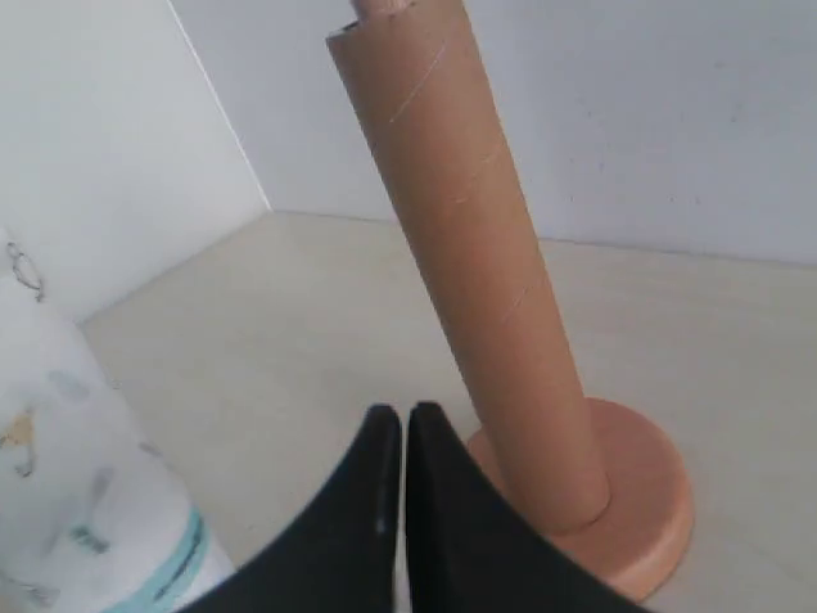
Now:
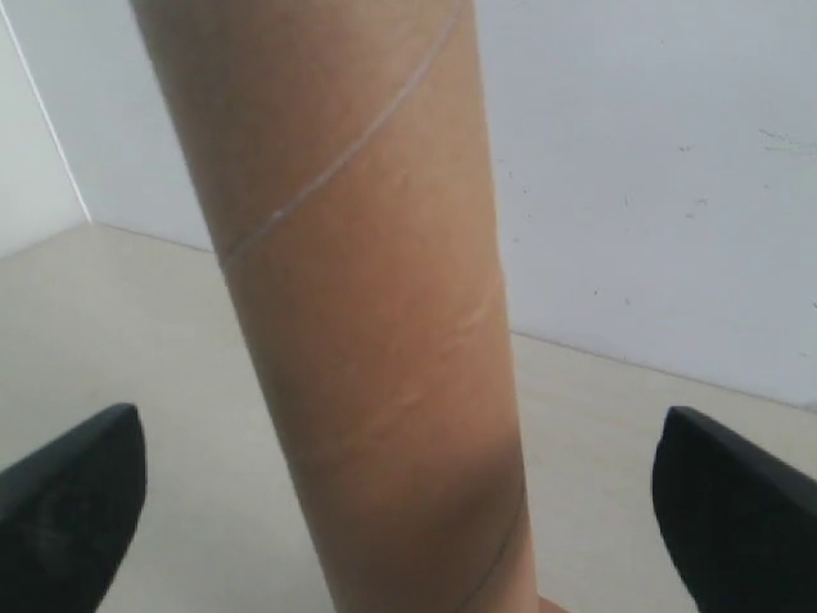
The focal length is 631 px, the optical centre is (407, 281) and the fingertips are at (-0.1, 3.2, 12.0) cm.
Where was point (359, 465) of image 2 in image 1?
[443, 238]
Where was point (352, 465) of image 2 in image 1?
[440, 238]
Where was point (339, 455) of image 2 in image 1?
[434, 232]
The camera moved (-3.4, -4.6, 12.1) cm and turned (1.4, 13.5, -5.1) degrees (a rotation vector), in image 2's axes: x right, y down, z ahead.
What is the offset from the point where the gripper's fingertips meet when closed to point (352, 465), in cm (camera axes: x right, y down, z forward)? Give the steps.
Same point in image 1: (440, 238)
Lens distortion: small
Without the rotation = (440, 238) rotated by (-1.4, -13.5, 5.1) degrees = (293, 249)
Shift in y = 249 − 465 = -216 px
Pixels from centre = 249 − 281 = -32 px
Depth = (focal length × move down − pixels from centre × move ahead) ÷ shift = (631 × (-4.6) − (-32) × 12.1) ÷ (-216) = (-2902.6 − (-387.2)) ÷ (-216) = -2515.4 ÷ (-216) = 11.6 cm
Right of the camera = (x − centre x) × depth ÷ focal length = (352 − 407) × 11.6 ÷ 631 = -1.0 cm
Down from the camera = (y − centre y) × depth ÷ focal length = (465 − 281) × 11.6 ÷ 631 = 3.4 cm
Offset = (right, down, depth) − fingertips = (-1.0, 3.4, 11.6) − (-0.1, 3.2, 12.0) = (-0.9, 0.2, -0.4) cm
Between the fingers? yes
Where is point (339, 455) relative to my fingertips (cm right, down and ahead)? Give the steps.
Same point in image 1: (434, 232)
Lens distortion: small
Without the rotation = (434, 232) rotated by (-1.4, -13.5, 5.1) degrees = (288, 243)
Shift in y = 243 − 455 = -212 px
Pixels from centre = 243 − 281 = -38 px
Depth = (focal length × move down − pixels from centre × move ahead) ÷ shift = (631 × (-4.6) − (-38) × 12.1) ÷ (-212) = (-2902.6 − (-459.8)) ÷ (-212) = -2442.8 ÷ (-212) = 11.5 cm
Right of the camera = (x − centre x) × depth ÷ focal length = (339 − 407) × 11.5 ÷ 631 = -1.2 cm
Down from the camera = (y − centre y) × depth ÷ focal length = (455 − 281) × 11.5 ÷ 631 = 3.2 cm
Offset = (right, down, depth) − fingertips = (-1.2, 3.2, 11.5) − (-0.1, 3.2, 12.0) = (-1.1, 0.0, -0.5) cm
Between the fingers? yes
